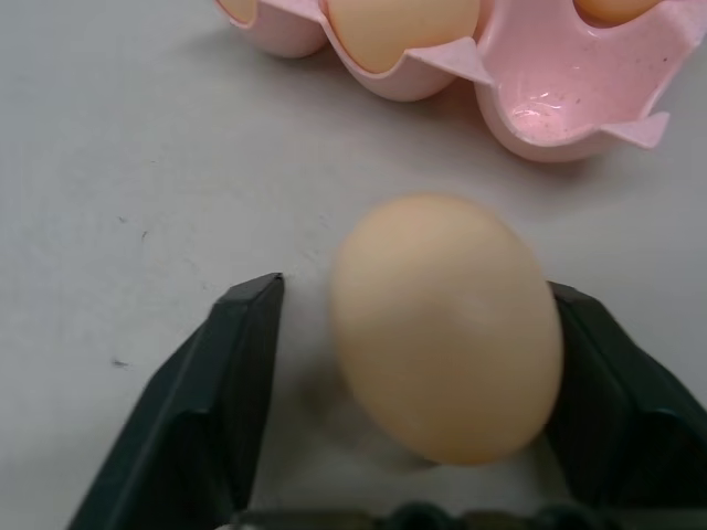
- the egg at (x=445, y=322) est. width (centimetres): 3.5
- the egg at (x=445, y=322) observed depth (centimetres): 6.1
